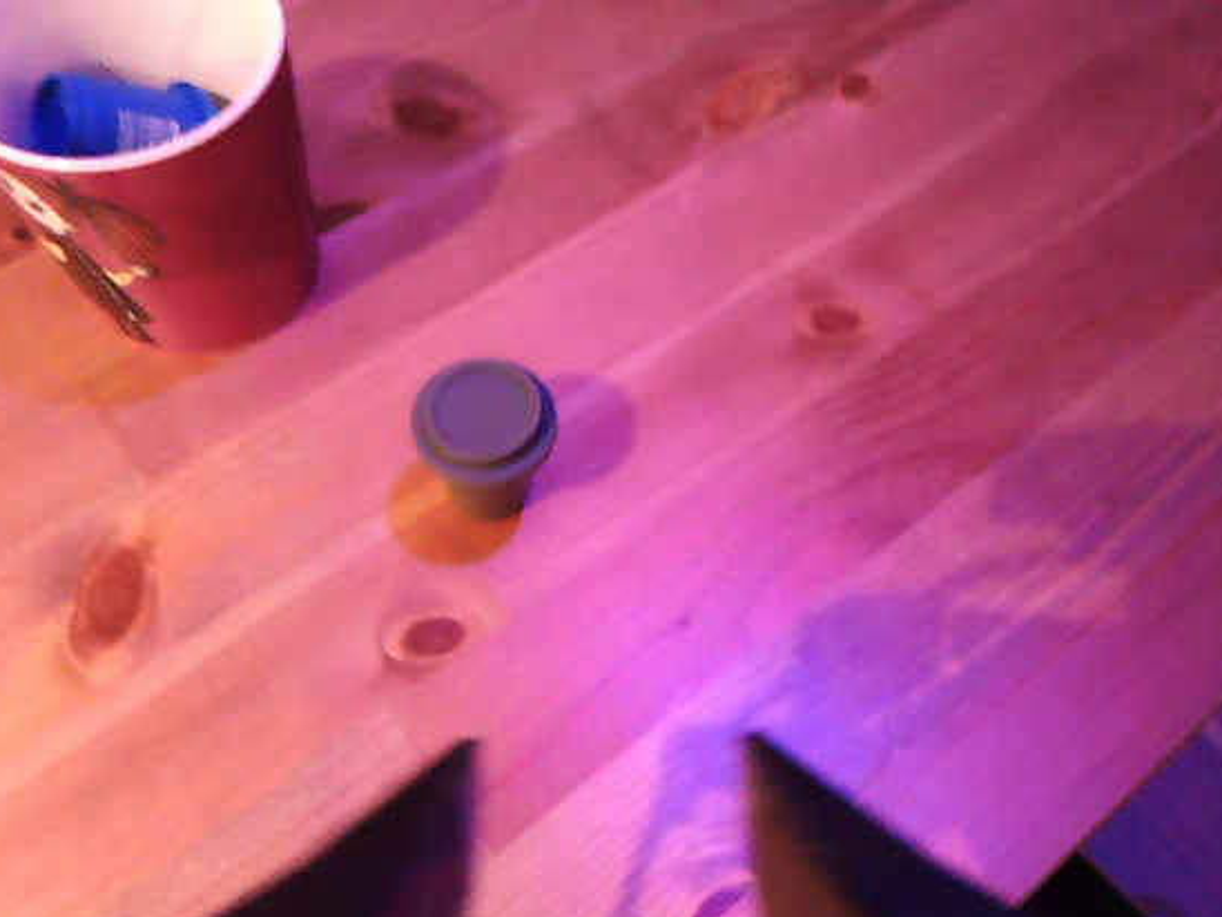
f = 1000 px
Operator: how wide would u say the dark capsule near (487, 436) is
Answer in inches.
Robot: I'd say 1.4 inches.
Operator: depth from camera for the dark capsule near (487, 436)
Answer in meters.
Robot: 0.243 meters, roughly.
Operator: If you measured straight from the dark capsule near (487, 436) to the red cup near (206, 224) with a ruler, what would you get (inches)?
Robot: They're about 3.4 inches apart.
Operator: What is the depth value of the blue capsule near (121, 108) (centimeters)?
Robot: Close to 26.4 centimeters.
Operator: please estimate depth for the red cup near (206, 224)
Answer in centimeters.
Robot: Depth: 24.8 centimeters.
